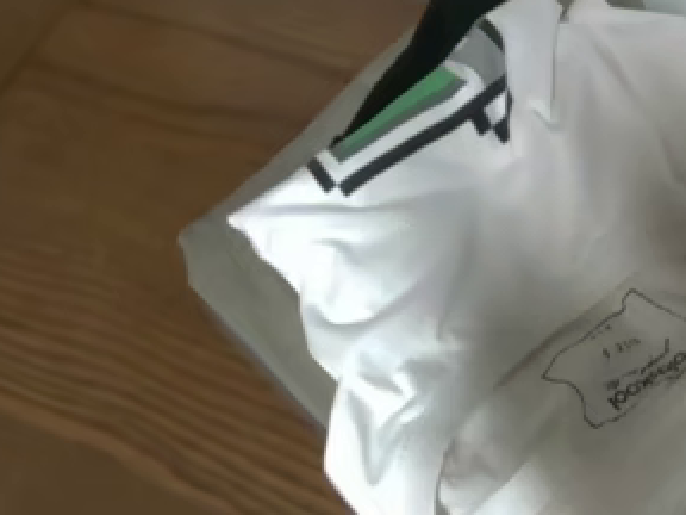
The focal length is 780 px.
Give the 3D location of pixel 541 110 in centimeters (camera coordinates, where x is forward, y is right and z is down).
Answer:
(31.8, 8.3, -6.1)

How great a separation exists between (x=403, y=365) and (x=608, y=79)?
0.144m

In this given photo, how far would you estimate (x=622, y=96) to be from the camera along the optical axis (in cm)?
30.8

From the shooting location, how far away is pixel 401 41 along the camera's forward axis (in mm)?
446

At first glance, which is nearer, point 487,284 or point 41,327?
point 487,284

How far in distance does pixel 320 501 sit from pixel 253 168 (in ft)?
0.696

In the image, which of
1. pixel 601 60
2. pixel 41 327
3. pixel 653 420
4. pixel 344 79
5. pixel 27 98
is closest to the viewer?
pixel 653 420

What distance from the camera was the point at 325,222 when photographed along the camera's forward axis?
32.7 centimetres

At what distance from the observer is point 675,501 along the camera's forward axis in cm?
25.9

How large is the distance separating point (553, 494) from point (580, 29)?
193 millimetres

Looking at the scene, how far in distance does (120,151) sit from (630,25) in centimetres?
33.5

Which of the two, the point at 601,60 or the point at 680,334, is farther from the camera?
the point at 601,60

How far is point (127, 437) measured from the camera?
42.8 cm

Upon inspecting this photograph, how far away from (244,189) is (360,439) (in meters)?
0.180

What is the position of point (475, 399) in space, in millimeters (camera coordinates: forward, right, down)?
(291, 51, 54)

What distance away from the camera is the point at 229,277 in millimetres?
394

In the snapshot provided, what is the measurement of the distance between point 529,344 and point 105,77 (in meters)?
0.384

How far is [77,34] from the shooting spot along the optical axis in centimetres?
58.1

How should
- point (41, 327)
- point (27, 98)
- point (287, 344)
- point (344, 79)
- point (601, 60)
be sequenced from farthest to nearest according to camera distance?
point (27, 98) > point (344, 79) > point (41, 327) > point (287, 344) > point (601, 60)

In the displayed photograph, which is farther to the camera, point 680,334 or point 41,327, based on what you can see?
point 41,327

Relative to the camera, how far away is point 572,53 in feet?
1.053

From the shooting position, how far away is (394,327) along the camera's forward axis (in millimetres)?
309

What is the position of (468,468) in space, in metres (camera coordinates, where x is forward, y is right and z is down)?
(0.275, 0.046, 0.076)
